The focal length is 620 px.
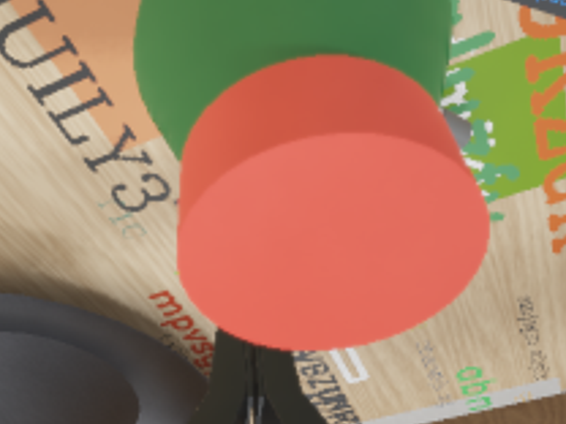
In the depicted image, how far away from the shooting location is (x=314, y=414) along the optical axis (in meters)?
0.106

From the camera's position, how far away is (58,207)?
0.216 metres

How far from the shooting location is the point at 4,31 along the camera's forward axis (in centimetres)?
17.0

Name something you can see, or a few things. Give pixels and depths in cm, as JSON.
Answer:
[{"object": "bottle", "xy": [306, 145], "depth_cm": 5.1}]

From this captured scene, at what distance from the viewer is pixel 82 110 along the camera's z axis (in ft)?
0.625

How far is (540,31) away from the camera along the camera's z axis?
190mm
